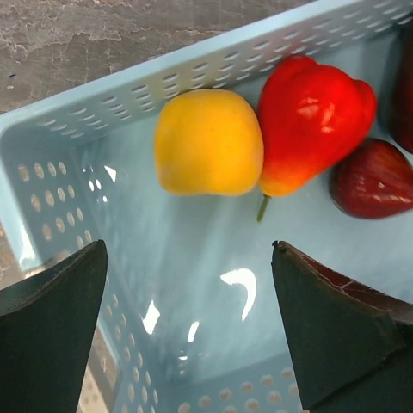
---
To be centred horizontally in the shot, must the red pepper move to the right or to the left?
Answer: left
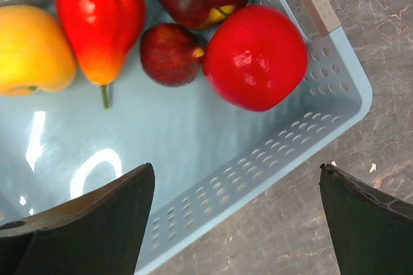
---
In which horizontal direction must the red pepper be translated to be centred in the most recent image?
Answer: right
